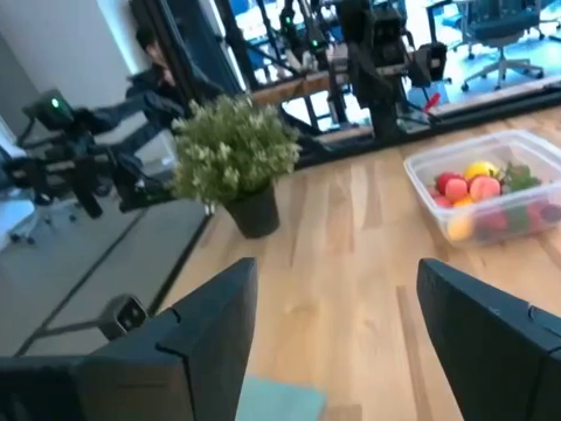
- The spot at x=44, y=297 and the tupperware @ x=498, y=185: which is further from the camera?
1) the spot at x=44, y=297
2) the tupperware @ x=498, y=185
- 1
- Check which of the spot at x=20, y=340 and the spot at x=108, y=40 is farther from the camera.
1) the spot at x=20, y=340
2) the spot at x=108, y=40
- 2
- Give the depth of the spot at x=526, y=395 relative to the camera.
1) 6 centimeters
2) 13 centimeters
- 1
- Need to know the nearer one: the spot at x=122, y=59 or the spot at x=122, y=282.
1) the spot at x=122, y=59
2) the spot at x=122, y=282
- 2
